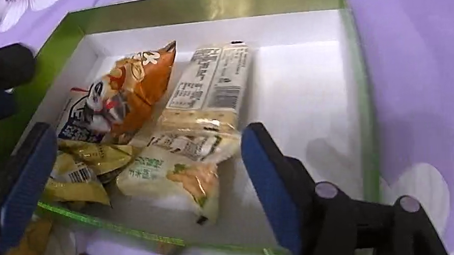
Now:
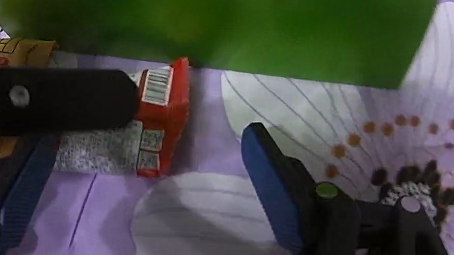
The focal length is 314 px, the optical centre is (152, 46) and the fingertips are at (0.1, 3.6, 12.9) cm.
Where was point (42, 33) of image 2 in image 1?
[40, 216]
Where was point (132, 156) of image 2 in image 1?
out of view
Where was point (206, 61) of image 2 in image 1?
[179, 254]
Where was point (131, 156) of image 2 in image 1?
out of view
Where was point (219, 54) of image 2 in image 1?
[191, 251]
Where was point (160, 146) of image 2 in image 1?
out of view
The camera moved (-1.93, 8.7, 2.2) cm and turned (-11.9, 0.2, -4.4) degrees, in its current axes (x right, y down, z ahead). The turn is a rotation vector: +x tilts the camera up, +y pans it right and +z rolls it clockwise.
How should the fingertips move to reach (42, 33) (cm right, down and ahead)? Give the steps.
Match in image 1: (40, 216)
Lens distortion: too large to triangulate
Depth by eye ~ 20.3 cm
Right of the camera ~ -7.5 cm
Down from the camera ~ -0.9 cm
From the fingertips = (right, down, depth) - fingertips = (-7.5, -0.9, 20.3) - (0.1, 3.6, 12.9) = (-7.6, -4.5, 7.4) cm
If I closed now, would that point be between the fingertips? no
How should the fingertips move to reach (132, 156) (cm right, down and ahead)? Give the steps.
Match in image 1: out of view, so can't triangulate
Depth by eye ~ 13.1 cm
Right of the camera ~ -0.9 cm
Down from the camera ~ 4.8 cm
From the fingertips = (right, down, depth) - fingertips = (-0.9, 4.8, 13.1) - (0.1, 3.6, 12.9) = (-1.0, 1.2, 0.2) cm
If I closed now, would that point be between the fingertips? maybe
